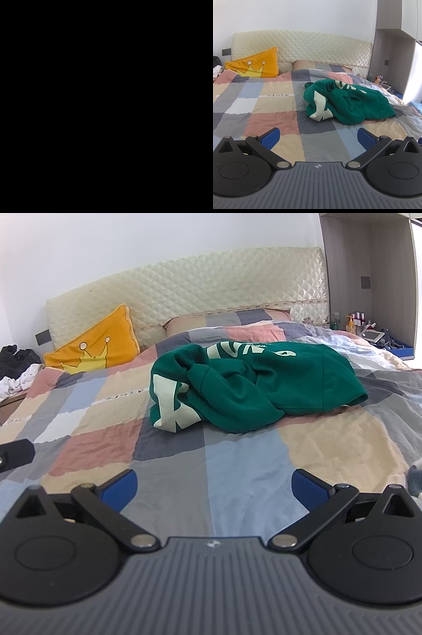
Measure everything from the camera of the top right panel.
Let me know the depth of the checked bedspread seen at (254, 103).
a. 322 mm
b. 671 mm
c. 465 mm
b
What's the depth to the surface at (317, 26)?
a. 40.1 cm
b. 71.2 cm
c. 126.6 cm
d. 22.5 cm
c
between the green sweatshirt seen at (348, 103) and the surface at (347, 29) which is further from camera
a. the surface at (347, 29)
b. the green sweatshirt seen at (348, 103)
a
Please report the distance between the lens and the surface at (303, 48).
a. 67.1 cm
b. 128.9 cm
b
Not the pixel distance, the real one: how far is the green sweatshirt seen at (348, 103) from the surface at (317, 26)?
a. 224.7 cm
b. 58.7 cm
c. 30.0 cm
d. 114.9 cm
d
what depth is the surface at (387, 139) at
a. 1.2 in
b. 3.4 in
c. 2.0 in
b
